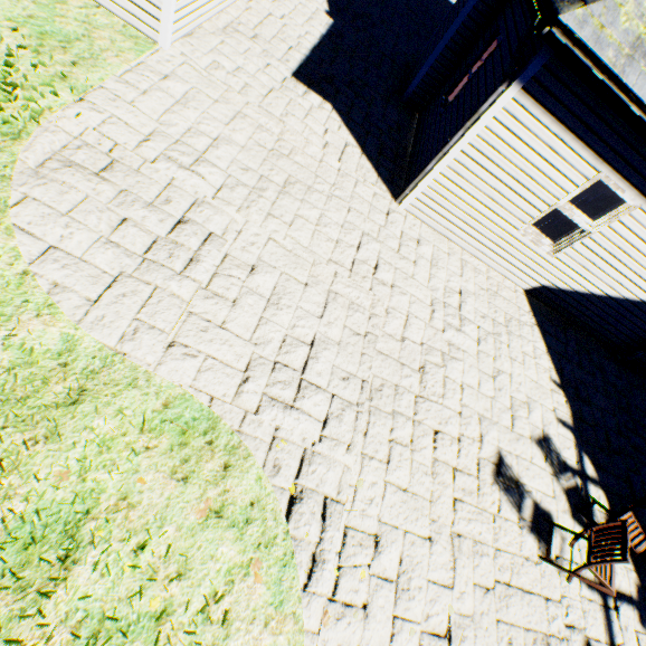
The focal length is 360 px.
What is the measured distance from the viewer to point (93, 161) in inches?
172

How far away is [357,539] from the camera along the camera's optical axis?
3951mm

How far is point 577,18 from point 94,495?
23.8ft

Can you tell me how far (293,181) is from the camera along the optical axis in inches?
232

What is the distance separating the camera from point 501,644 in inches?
166

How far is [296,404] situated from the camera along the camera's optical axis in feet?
14.0

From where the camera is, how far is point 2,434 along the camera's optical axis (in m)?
3.00

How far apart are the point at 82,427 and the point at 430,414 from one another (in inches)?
164

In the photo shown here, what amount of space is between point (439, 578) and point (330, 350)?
9.61ft

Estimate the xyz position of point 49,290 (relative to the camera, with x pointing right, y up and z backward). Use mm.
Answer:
(-2678, 330, -3574)

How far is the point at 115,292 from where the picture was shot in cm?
385

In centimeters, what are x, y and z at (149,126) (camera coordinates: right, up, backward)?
(-243, 275, -497)

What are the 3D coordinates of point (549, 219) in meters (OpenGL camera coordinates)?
(4.41, 2.02, -6.78)

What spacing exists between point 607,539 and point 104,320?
6449mm

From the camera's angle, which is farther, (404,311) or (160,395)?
(404,311)

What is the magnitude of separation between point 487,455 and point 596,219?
4.89 meters

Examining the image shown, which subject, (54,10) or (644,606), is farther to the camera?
(644,606)

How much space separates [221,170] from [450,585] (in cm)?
617

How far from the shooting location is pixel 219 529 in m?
3.41

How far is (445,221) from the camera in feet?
23.1

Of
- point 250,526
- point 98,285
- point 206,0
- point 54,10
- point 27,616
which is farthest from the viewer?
point 206,0

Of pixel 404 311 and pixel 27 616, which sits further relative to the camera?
pixel 404 311

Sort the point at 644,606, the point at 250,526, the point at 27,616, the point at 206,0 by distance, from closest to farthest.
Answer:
the point at 27,616 < the point at 250,526 < the point at 644,606 < the point at 206,0
